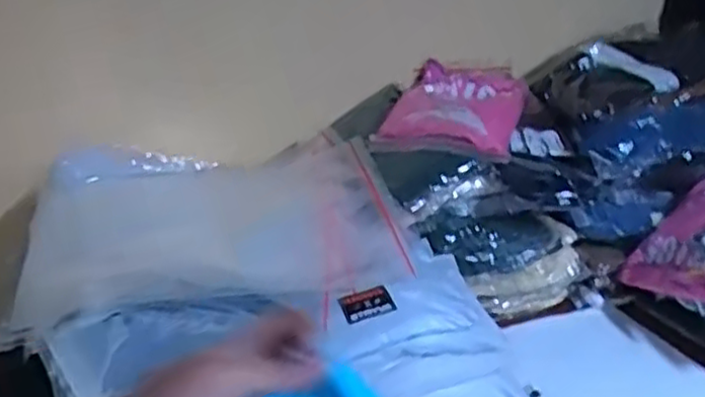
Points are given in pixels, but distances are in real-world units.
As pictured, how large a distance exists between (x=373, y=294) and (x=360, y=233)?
0.103 meters

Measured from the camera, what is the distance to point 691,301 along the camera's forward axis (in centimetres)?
100.3

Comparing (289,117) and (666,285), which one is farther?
(289,117)

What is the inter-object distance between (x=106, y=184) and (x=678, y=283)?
802 millimetres

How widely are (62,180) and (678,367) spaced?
2.885 feet

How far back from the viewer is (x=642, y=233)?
1.110m

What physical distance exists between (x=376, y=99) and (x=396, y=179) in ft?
0.731

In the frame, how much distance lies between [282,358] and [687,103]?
101.3 centimetres

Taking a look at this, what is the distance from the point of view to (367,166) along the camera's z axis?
1.030 meters

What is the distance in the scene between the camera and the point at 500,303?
1.072m

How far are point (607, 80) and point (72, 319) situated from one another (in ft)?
2.732

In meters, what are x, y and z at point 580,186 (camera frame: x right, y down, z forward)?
(0.307, -0.016, 0.991)

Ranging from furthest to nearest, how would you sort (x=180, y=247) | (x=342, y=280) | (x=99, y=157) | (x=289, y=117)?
(x=289, y=117) → (x=99, y=157) → (x=180, y=247) → (x=342, y=280)

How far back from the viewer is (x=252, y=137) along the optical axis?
1568 millimetres

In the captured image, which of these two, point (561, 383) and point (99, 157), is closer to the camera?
point (561, 383)

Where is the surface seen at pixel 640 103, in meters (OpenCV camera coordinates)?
(0.434, -0.143, 1.110)

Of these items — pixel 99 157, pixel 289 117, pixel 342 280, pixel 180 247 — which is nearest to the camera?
pixel 342 280

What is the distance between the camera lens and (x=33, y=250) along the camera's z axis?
946mm

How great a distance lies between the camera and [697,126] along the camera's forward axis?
45.39 inches

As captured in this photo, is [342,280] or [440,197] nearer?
[342,280]

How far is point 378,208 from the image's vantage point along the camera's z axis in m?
0.963

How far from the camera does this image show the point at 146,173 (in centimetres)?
107.1

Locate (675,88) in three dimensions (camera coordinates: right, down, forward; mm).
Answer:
(495, -169, 1129)
